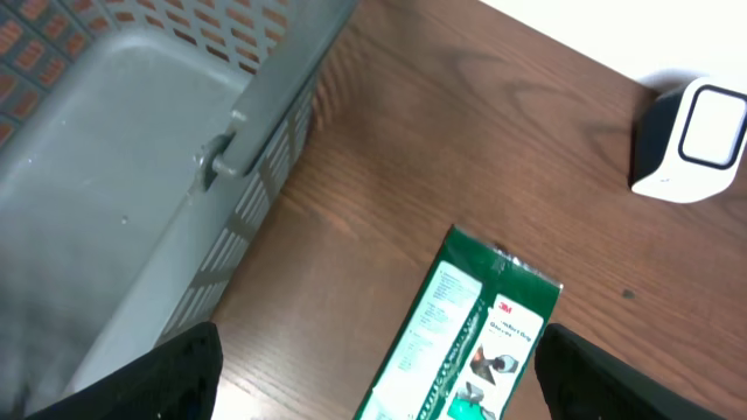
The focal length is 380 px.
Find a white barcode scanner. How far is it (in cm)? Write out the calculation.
Pixel: (693, 123)
Edges: (682, 202), (698, 78)
Size in the image = sqrt((698 - 682)**2 + (202 - 78)**2) = 125 px
Real size ~ 14.2 cm
Depth = focal length * real size / size in the image = 380 * 14.2 / 125 = 43.2 cm
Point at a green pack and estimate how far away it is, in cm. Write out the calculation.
Pixel: (449, 373)
Edges: (404, 322), (518, 379)
Size in the image = sqrt((518 - 404)**2 + (379 - 322)**2) = 127 px
Real size ~ 13.4 cm
Depth = focal length * real size / size in the image = 380 * 13.4 / 127 = 40.1 cm
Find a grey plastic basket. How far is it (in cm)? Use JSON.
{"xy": [152, 145], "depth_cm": 37.2}
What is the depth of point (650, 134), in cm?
45.2
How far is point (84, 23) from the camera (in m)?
0.352
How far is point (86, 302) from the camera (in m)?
0.338
